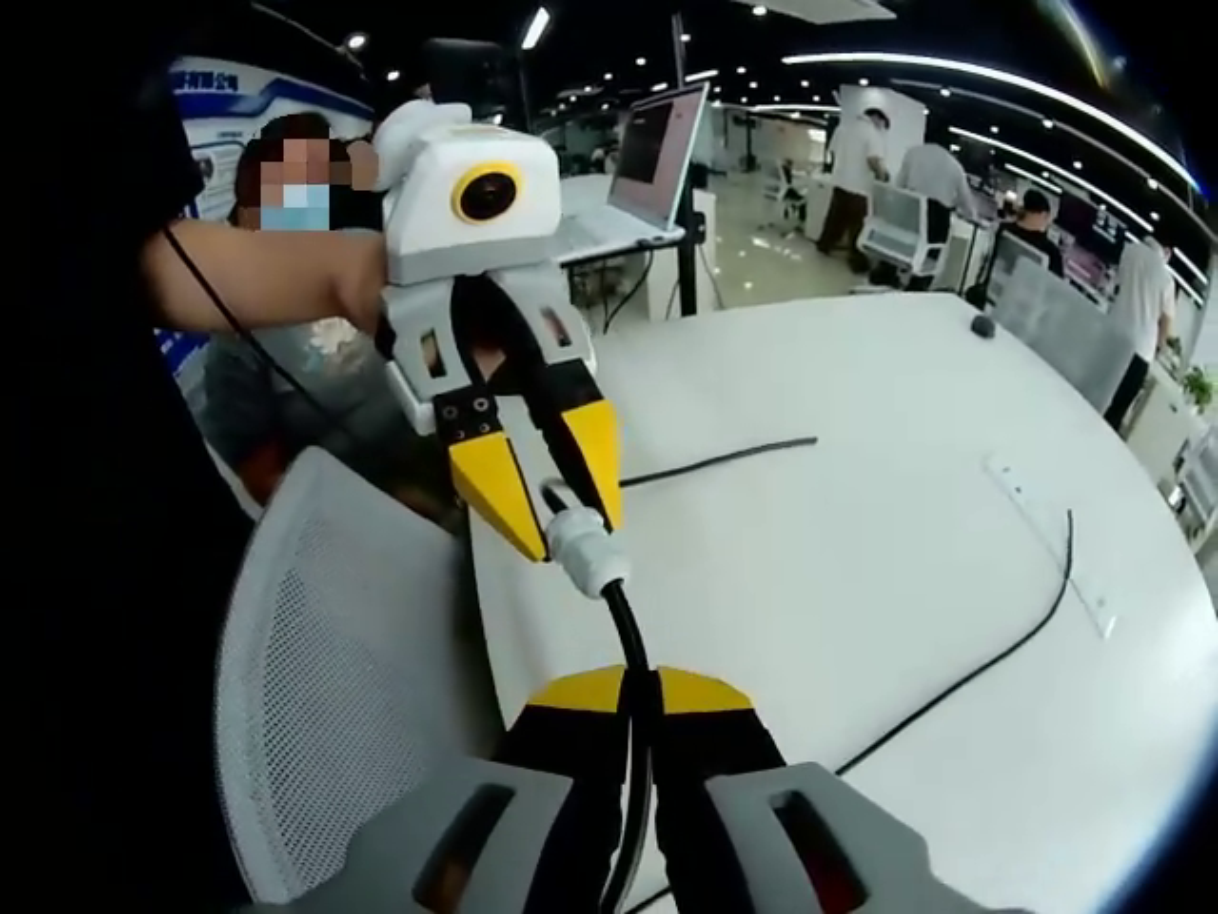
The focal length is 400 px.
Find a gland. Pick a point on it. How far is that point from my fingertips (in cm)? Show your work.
Where the fingertips would meet: pixel (637, 656), depth ≈ 12.5 cm
Gland: pixel (585, 545), depth ≈ 12.8 cm
Forward = object depth − fingertip depth = 12.8 − 12.5 = 0.3 cm
Right of the fingertips ≈ -1.7 cm
Down from the fingertips ≈ -3.8 cm
Straight-line distance = √(forward² + right² + down²) = √(0.3² + (-1.7)² + (-3.8)²) = 4.2 cm
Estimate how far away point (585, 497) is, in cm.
15.2
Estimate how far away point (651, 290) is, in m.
1.94
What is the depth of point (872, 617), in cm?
26.4
